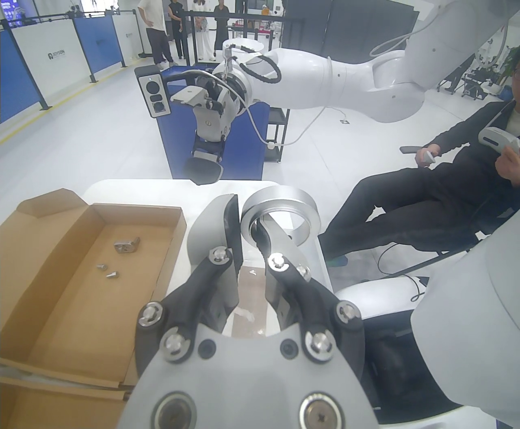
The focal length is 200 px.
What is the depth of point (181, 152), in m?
1.23
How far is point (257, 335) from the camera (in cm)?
33.3
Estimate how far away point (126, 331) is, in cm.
32.3
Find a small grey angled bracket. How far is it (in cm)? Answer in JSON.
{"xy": [126, 245], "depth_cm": 41.7}
